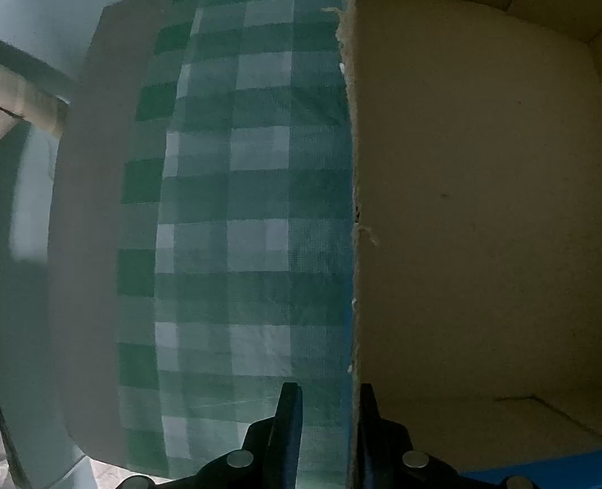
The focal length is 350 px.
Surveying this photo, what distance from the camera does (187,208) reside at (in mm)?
202

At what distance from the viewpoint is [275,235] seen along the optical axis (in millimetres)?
196

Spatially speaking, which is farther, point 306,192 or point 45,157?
point 45,157

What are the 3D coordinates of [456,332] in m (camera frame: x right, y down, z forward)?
(0.089, 0.048, 0.180)

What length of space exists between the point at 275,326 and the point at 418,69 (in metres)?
0.183

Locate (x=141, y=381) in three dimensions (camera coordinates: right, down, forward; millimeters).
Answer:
(-104, 84, 194)

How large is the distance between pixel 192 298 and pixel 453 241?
154mm

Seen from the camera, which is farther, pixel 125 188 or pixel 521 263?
pixel 125 188

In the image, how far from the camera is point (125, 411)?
0.633 feet

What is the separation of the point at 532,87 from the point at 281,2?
0.190m

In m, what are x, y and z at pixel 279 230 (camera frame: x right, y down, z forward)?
(-0.012, -0.008, 0.196)

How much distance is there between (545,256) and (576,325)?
0.053 metres

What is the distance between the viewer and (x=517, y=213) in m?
0.183

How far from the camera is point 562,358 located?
0.558ft

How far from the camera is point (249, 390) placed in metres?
0.188

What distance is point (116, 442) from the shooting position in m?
0.191

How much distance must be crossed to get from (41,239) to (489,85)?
575 millimetres

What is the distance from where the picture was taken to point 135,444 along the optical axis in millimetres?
190

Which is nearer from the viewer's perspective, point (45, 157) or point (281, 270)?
point (281, 270)

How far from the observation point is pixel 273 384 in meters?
0.187

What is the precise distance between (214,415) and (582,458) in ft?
0.636
